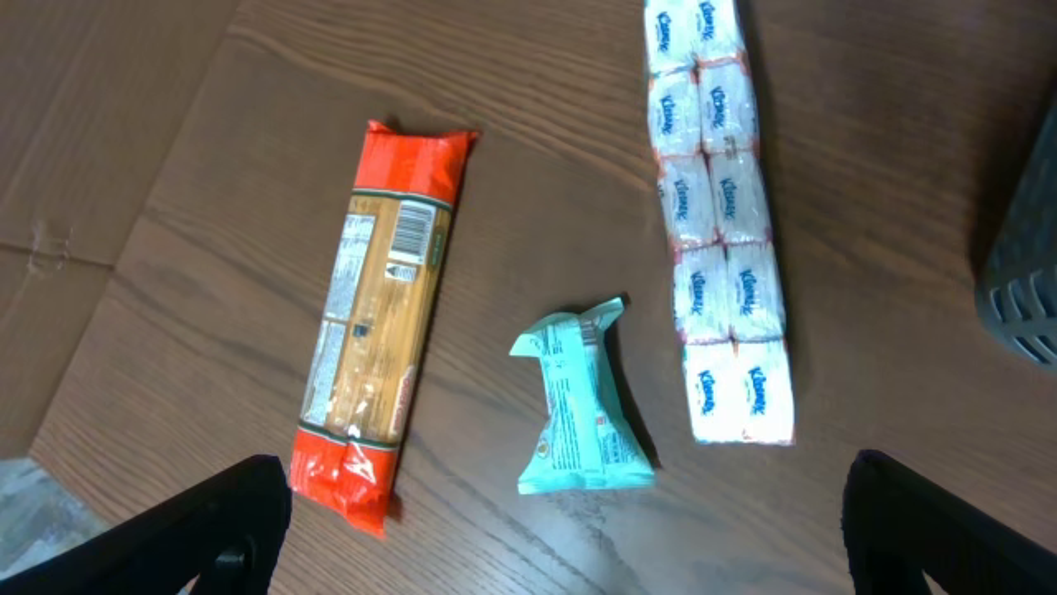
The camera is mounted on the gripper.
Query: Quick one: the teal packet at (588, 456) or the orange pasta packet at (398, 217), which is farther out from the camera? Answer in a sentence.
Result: The orange pasta packet is more distant.
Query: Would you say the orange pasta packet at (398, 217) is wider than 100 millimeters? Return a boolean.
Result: False
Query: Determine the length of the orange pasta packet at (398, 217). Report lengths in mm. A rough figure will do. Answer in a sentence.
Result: My estimate is 274 millimeters.
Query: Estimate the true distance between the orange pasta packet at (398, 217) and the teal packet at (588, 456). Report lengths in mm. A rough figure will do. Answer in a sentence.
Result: The distance is about 215 millimeters.
